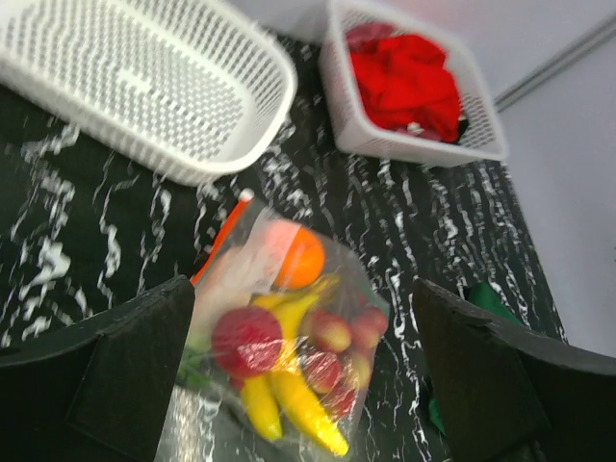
Work out whether the surface at x=68, y=141 or the surface at x=270, y=423 is the more distant one.
Checking the surface at x=68, y=141 against the surface at x=270, y=423, the farther from the camera turns out to be the surface at x=68, y=141.
Work out whether the surface at x=572, y=42 or the surface at x=269, y=171 is the more distant one.
Checking the surface at x=572, y=42 against the surface at x=269, y=171, the farther from the camera turns out to be the surface at x=572, y=42.
Work out whether the surface at x=279, y=108 or the surface at x=586, y=59 is the more distant one.
Checking the surface at x=279, y=108 against the surface at x=586, y=59, the farther from the camera turns out to be the surface at x=586, y=59.
please estimate depth for the surface at x=192, y=169
Measured from the camera, the surface at x=192, y=169 is 384 mm away.
Taking depth into account, what's the distance between the surface at x=572, y=42 and the surface at x=68, y=141?
The distance from the surface at x=572, y=42 to the surface at x=68, y=141 is 950 mm.
What is the Euclidean distance between the surface at x=269, y=171 and the surface at x=586, y=59?
Between the surface at x=269, y=171 and the surface at x=586, y=59, the distance is 734 mm.
